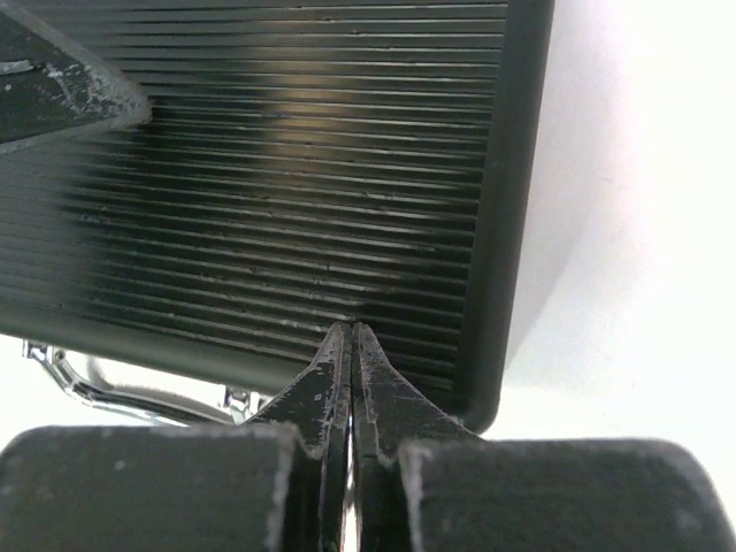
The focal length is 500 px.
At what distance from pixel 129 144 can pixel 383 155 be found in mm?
99

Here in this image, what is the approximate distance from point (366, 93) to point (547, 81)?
0.09 m

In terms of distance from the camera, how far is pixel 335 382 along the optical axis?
0.10 m

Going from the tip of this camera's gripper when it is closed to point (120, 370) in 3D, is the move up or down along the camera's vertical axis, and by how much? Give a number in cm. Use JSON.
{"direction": "down", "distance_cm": 3.1}

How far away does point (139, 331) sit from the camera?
0.575ft

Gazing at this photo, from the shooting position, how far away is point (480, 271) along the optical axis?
15.0 cm

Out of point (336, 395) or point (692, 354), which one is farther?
point (692, 354)

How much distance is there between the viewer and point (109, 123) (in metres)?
0.17

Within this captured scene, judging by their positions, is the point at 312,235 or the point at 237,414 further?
the point at 237,414

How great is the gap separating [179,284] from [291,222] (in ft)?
0.15

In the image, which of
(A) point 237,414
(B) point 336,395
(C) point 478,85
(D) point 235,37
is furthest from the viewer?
(A) point 237,414

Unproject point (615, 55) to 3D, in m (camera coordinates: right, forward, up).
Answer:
(0.103, 0.206, 0.091)

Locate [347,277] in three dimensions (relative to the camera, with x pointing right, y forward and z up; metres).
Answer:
(-0.007, 0.159, -0.001)

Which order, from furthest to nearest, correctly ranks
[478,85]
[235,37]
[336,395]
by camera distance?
[235,37] → [478,85] → [336,395]

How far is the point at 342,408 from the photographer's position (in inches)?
3.33

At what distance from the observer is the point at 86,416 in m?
0.25

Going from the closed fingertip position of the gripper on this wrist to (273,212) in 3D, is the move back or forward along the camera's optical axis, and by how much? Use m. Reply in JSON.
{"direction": "forward", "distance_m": 0.018}

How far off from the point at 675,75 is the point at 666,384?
12.3 cm

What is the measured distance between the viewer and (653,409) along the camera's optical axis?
0.19 meters

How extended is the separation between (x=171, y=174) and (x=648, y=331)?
190 mm

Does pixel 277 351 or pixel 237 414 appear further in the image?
pixel 237 414

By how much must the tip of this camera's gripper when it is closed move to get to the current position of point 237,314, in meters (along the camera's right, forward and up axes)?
(-0.039, 0.017, 0.004)

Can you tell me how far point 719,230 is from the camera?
191 mm

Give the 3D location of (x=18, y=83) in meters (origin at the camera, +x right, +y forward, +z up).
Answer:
(-0.107, 0.148, 0.059)

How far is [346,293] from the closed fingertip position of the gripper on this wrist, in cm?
1.5

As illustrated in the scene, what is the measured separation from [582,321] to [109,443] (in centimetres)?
19.5

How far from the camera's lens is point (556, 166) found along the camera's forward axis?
0.680 feet
